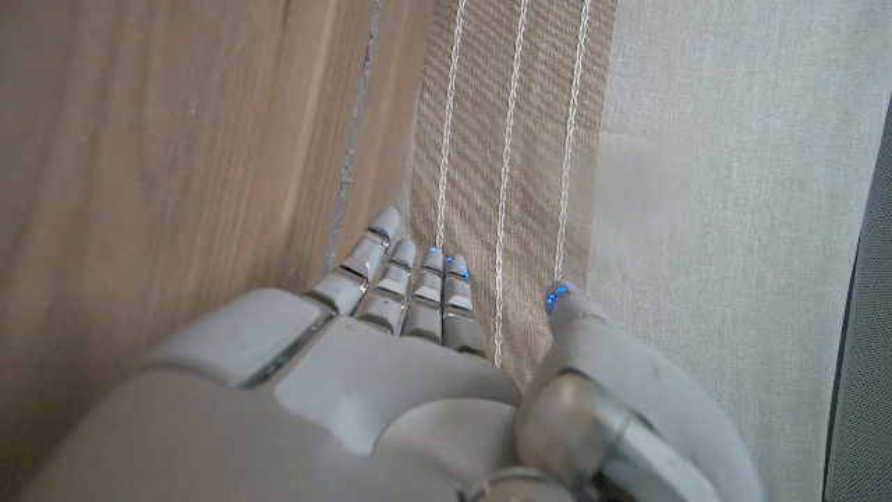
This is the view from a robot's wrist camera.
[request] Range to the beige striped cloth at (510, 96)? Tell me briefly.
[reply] In camera coordinates, the beige striped cloth at (510, 96) has a depth of 54 centimeters.
